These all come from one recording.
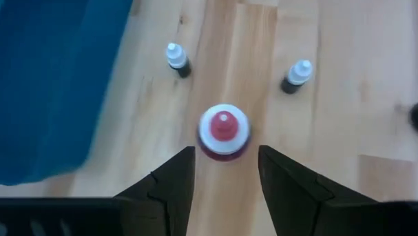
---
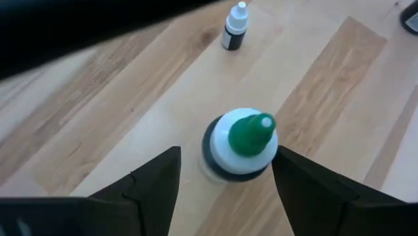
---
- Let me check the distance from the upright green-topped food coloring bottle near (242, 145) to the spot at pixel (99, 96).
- Just about 6.3 in.
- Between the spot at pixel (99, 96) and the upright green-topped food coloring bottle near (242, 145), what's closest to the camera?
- The upright green-topped food coloring bottle near (242, 145), by the look of it.
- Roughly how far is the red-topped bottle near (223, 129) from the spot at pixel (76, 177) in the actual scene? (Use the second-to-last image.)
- About 7.1 in, straight-line.
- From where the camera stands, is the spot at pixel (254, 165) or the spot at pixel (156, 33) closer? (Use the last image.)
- The spot at pixel (254, 165), I think.
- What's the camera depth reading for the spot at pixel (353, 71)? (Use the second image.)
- Somewhere near 8.6 in.
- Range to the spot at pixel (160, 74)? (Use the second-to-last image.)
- Close to 9.3 in.
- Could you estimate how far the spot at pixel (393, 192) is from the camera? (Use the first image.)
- Approximately 7.7 in.
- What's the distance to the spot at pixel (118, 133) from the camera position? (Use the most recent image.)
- That's 7.5 in.
